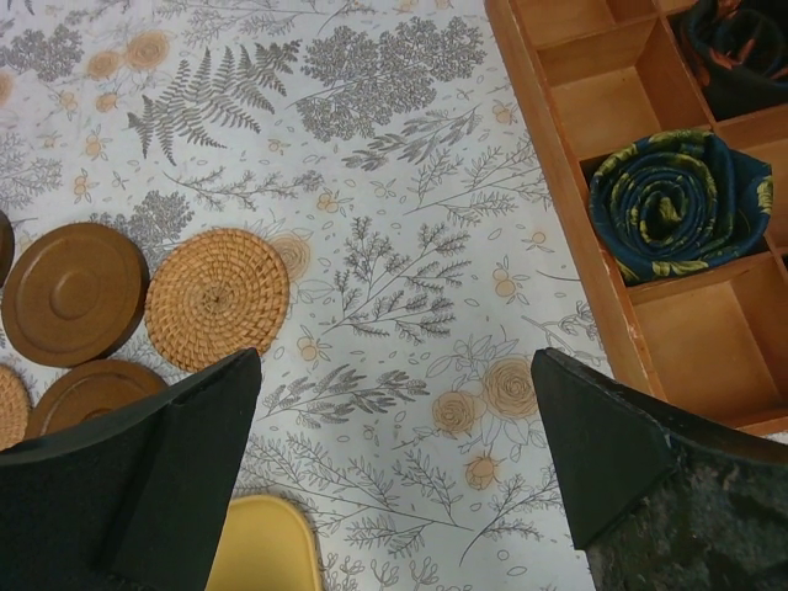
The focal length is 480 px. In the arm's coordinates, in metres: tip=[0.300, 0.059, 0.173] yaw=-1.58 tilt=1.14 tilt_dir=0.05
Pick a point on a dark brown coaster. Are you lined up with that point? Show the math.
Dark brown coaster: pixel (6, 233)
Spot straight below the gripper: (434, 398)
Error right in the picture: about -0.333 m
Error up in the picture: about 0.128 m
Picture right, in the arm's axes = (cos(yaw), sin(yaw)) = (cos(-1.58), sin(-1.58)) = (-0.009, -1.000)
Picture up, in the arm's axes = (-sin(yaw), cos(yaw)) = (1.000, -0.009)
Move = error right * picture right + error up * picture up = -0.333 * (-0.009, -1.000) + 0.128 * (1.000, -0.009) = (0.131, 0.332) m
Target = tip + move = (0.300, 0.059) + (0.131, 0.332) = (0.431, 0.391) m
Length of the move = sqrt(0.131^2 + 0.332^2) = 0.357 m
Lined up (within 0.02 m)? 0.357 >= 0.02, so no
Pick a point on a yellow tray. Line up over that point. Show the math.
Yellow tray: pixel (266, 553)
Spot straight below the gripper: (434, 398)
Error right in the picture: about -0.105 m
Error up in the picture: about -0.094 m
Picture right, in the arm's axes = (cos(yaw), sin(yaw)) = (cos(-1.58), sin(-1.58)) = (-0.009, -1.000)
Picture up, in the arm's axes = (-sin(yaw), cos(yaw)) = (1.000, -0.009)
Move = error right * picture right + error up * picture up = -0.105 * (-0.009, -1.000) + (-0.094) * (1.000, -0.009) = (-0.093, 0.106) m
Target = tip + move = (0.300, 0.059) + (-0.093, 0.106) = (0.207, 0.165) m
Length of the move = sqrt((-0.093)^2 + 0.106^2) = 0.141 m
Lined up before the move (within 0.02 m)? 0.141 >= 0.02, so no
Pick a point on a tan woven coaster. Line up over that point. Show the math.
Tan woven coaster: pixel (217, 302)
Spot straight below the gripper: (434, 398)
Error right in the picture: about -0.152 m
Error up in the picture: about 0.067 m
Picture right, in the arm's axes = (cos(yaw), sin(yaw)) = (cos(-1.58), sin(-1.58)) = (-0.009, -1.000)
Picture up, in the arm's axes = (-sin(yaw), cos(yaw)) = (1.000, -0.009)
Move = error right * picture right + error up * picture up = -0.152 * (-0.009, -1.000) + 0.067 * (1.000, -0.009) = (0.068, 0.151) m
Target = tip + move = (0.300, 0.059) + (0.068, 0.151) = (0.368, 0.210) m
Length of the move = sqrt(0.068^2 + 0.151^2) = 0.166 m
Lined up before the move (within 0.02 m)? 0.166 >= 0.02, so no
